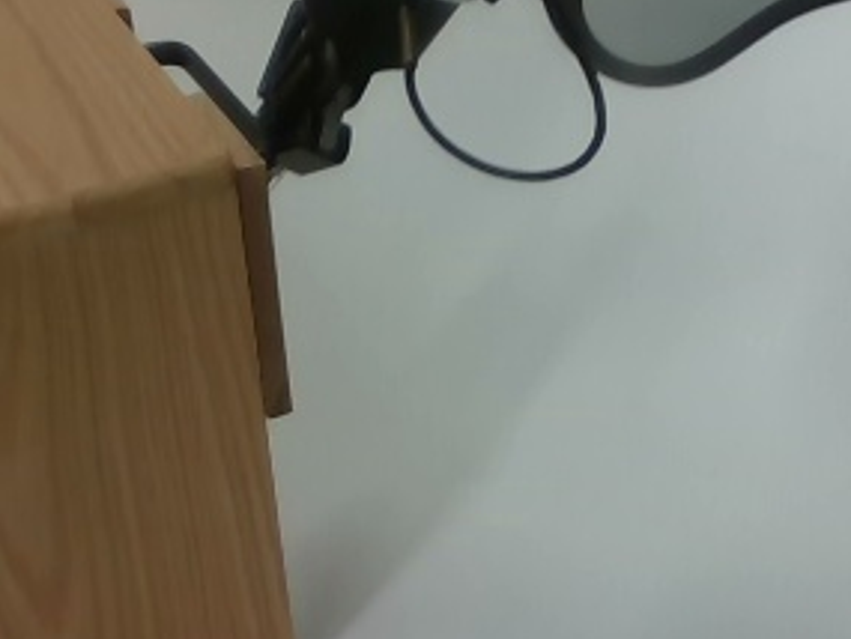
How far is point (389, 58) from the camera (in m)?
0.938
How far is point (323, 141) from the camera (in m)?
0.944
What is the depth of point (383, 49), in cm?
93.2
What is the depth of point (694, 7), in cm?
78.4
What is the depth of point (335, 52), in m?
0.946
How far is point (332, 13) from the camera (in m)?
0.926
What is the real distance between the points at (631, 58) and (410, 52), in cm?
16.9
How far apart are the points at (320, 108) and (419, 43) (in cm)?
6.6
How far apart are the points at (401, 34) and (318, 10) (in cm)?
4.5
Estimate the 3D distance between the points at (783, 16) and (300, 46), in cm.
28.7
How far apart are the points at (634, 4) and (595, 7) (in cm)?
1.8
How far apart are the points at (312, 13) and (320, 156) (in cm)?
7.4
